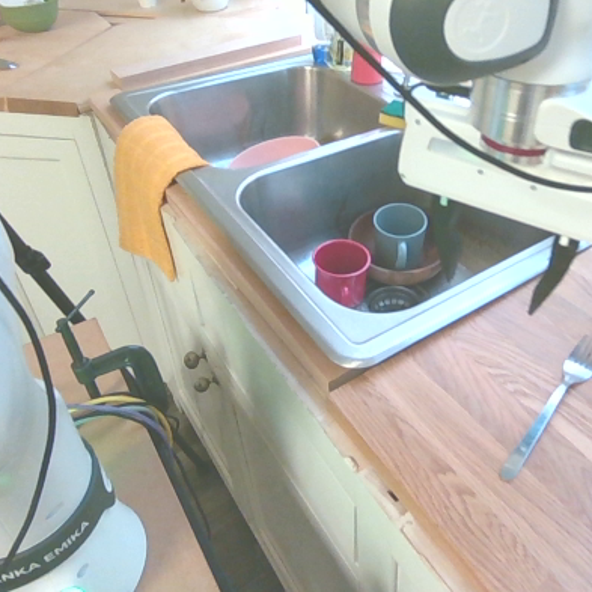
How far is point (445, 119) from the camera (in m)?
0.47
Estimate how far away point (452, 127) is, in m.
0.47
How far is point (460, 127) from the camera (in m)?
0.47
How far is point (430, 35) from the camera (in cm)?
32.9
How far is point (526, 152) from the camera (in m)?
0.44
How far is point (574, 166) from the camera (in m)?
0.43
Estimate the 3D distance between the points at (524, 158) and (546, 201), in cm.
3.7
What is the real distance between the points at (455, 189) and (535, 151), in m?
0.08
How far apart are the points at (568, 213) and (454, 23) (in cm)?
19.4
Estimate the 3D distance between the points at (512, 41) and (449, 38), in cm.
4.1
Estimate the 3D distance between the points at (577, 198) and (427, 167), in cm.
12.7
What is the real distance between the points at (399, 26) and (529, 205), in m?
0.20
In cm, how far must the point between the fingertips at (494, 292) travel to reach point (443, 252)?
6.2
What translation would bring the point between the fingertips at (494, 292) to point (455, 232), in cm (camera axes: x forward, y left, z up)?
-2.3, 4.0, 5.7
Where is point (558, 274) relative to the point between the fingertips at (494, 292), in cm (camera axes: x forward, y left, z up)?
-6.1, -3.9, 2.2
